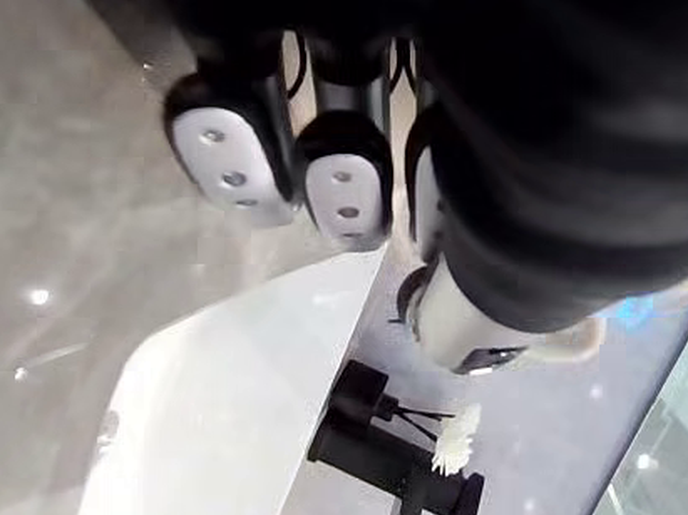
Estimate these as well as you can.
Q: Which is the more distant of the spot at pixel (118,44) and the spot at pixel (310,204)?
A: The spot at pixel (310,204)
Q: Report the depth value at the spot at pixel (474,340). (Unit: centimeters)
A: 10.3 centimeters
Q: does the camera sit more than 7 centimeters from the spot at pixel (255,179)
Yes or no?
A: Yes
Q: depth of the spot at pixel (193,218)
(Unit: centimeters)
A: 12.6 centimeters
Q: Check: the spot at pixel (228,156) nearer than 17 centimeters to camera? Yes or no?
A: Yes
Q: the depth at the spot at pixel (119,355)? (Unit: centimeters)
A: 11.9 centimeters
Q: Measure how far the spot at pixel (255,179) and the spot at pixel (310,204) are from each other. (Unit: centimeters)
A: 1.4 centimeters
